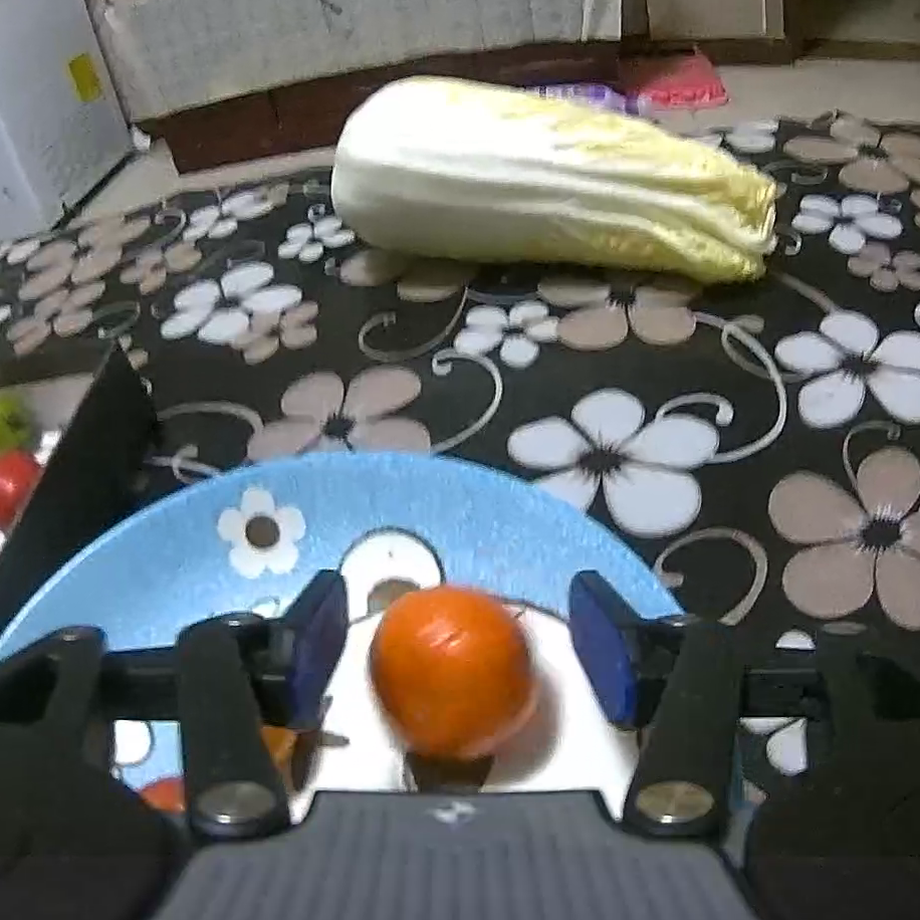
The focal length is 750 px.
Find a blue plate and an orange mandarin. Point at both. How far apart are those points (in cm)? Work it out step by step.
Blue plate: pixel (206, 522), depth ≈ 22.1 cm
Orange mandarin: pixel (454, 670), depth ≈ 12.9 cm
Offset across the image ≈ 7.8 cm
Depth offset = 22.1 − 12.9 = 9.2 cm
Straight-line distance = √(offset across the image² + depth offset²) = √(7.8² + 9.2²) = 12.1 cm
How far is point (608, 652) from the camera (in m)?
0.106
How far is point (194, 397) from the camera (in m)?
0.317
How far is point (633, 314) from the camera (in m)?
0.307
